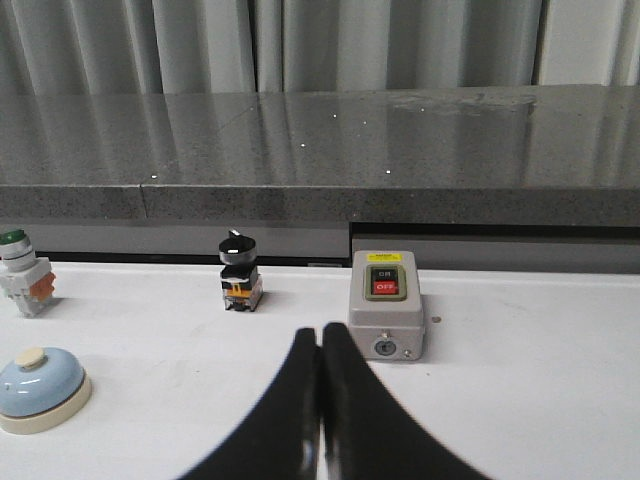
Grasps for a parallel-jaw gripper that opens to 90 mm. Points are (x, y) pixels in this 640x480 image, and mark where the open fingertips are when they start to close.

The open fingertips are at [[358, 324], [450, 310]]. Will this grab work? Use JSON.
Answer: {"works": false, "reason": "finger_hits_object"}

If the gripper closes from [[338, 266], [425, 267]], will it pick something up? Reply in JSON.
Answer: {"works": false, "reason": "misses"}

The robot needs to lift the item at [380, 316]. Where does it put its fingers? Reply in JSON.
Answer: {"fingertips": [[339, 306], [430, 308]]}

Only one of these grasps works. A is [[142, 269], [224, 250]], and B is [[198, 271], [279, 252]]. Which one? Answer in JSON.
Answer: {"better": "B", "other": "misses"}

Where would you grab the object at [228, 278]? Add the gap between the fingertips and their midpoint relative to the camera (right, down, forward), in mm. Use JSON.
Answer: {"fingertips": [[210, 263], [268, 259]], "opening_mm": 54, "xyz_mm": [-73, 31, 462]}

